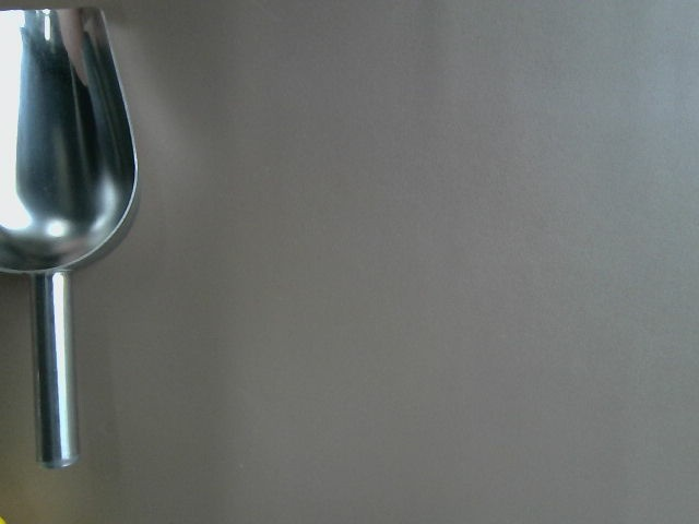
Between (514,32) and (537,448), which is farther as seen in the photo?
(537,448)

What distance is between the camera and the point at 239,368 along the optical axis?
29.8cm

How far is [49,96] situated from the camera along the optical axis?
0.27 m

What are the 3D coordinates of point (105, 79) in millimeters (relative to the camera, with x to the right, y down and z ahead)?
(-129, -96, 266)

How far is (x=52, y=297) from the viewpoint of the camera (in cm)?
25.1

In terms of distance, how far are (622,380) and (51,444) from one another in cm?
32.0

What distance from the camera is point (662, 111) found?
0.974 feet

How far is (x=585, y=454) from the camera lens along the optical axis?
1.031 feet

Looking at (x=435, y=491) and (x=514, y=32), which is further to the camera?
(x=435, y=491)

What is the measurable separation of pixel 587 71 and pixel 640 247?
4.29 inches

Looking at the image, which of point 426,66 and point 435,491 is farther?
point 435,491

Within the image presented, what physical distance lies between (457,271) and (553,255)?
59mm

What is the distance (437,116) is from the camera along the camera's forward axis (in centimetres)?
29.0

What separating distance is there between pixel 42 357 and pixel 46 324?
1.6 centimetres

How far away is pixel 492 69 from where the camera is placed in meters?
0.29

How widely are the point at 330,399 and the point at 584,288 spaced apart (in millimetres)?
167

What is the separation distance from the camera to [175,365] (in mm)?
296

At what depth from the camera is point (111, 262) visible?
0.29 meters

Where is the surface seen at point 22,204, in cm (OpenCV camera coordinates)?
(-17.1, -2.9, 26.2)

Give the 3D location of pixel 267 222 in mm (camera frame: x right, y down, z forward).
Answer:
(-48, -22, 291)

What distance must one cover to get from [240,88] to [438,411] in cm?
22.1
